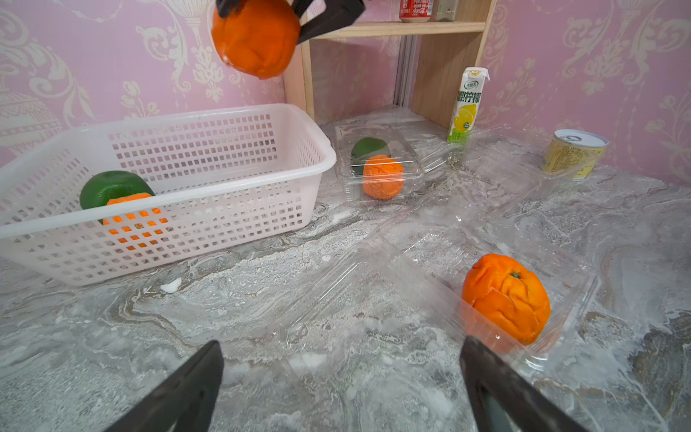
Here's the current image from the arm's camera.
1. An arrow drawn on the photo from the bright orange @ 255,35 to the green fruit @ 111,185 points which way horizontally, right or left?
left
2. After a horizontal flip of the picture, would the green fruit @ 111,185 sit further to the right or left than the bright orange @ 255,35?
right
3. If the bright orange @ 255,35 gets picked up only if it is not farther from the camera than the green fruit @ 111,185, does the bright orange @ 255,35 get picked up?
yes
